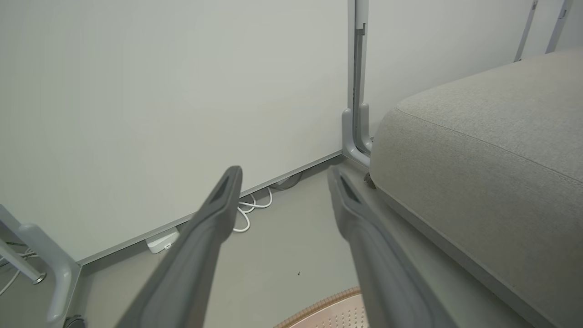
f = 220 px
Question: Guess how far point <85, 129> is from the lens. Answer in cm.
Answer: 47.8

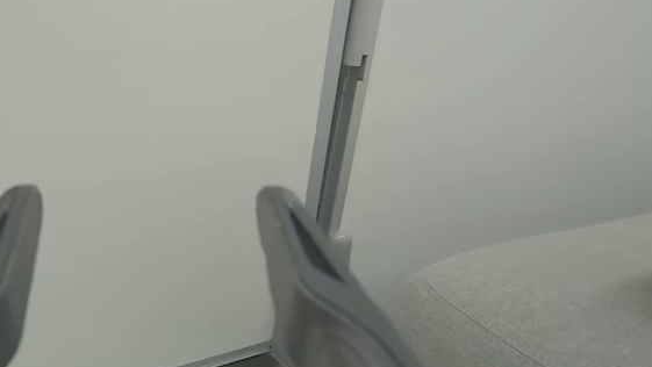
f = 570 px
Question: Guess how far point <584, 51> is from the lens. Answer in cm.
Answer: 107.9

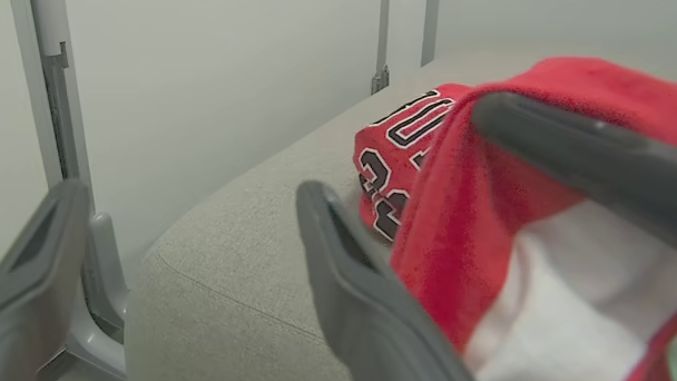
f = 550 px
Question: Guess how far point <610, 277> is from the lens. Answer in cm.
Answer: 12.1

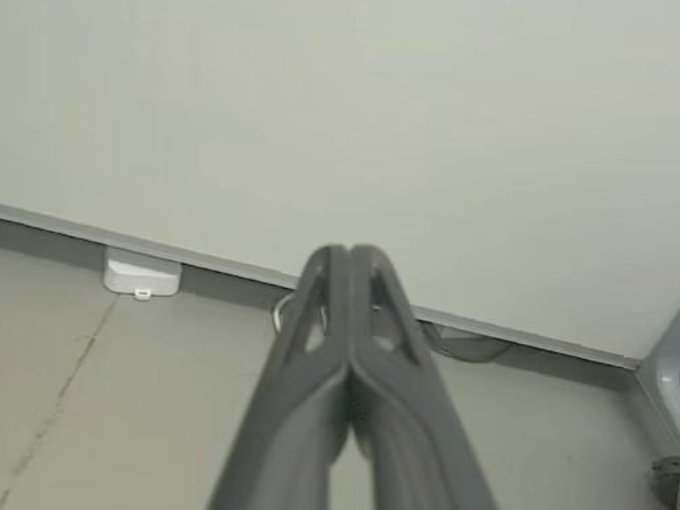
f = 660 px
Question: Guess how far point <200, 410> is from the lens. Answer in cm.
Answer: 73.9

